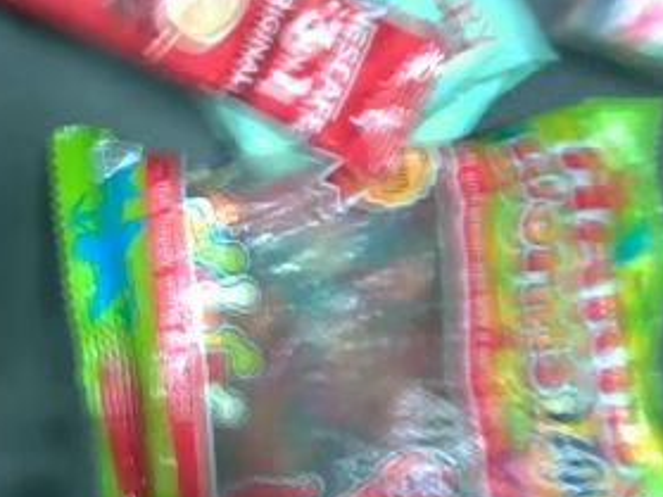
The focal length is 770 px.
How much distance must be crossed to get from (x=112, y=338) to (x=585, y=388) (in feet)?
0.396

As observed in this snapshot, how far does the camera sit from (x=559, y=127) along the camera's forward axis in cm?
21.9

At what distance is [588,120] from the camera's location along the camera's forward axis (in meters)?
0.225

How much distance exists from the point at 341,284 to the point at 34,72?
8.7 cm

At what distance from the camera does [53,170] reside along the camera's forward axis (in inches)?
6.90

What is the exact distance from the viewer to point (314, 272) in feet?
0.580

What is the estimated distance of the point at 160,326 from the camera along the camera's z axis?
16.1 centimetres

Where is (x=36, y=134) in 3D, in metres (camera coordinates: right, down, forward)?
(-0.071, -0.027, 0.179)

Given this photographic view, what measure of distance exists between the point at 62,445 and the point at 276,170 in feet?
0.319

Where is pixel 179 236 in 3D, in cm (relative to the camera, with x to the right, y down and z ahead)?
(-3.3, -0.3, 16.4)

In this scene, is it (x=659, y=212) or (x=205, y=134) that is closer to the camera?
(x=205, y=134)

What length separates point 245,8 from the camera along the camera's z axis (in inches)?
6.34

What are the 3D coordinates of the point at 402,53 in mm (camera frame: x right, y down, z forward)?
(15, -43, 176)

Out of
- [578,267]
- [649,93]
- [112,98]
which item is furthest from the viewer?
[649,93]

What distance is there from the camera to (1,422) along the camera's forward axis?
194 millimetres

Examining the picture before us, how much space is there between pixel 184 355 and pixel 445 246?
6.9cm

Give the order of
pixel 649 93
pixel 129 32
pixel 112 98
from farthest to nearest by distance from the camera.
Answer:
pixel 649 93 > pixel 112 98 > pixel 129 32

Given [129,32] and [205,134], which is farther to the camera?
[205,134]

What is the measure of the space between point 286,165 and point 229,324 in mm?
39

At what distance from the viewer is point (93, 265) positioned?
0.165 metres

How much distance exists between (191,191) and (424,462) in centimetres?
8.4

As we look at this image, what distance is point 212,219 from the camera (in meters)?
0.167

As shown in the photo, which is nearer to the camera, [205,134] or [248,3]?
[248,3]
